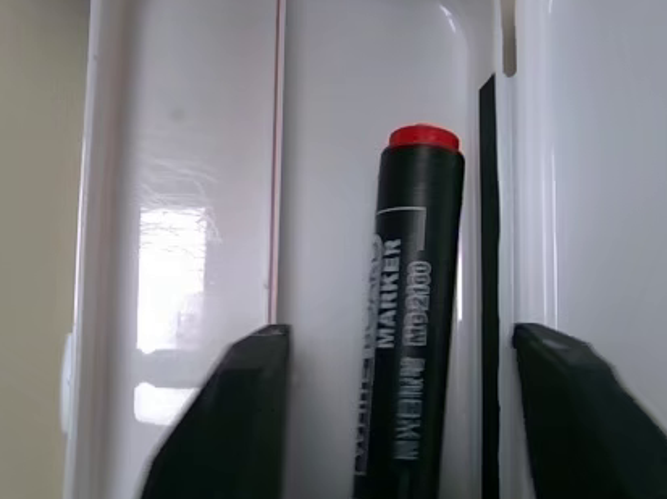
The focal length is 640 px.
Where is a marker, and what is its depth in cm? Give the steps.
Position in the image: (420, 165)
Edge pixels: (363, 366), (447, 373)
Apparent size = √((447 − 363)² + (373 − 366)²) = 84 px
Actual size ≈ 1.7 cm
Depth = focal length × actual size / apparent size = 640 × 1.7 / 84 = 13.0 cm
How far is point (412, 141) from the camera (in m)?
0.13
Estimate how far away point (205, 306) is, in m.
0.14
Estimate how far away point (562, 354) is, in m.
0.10
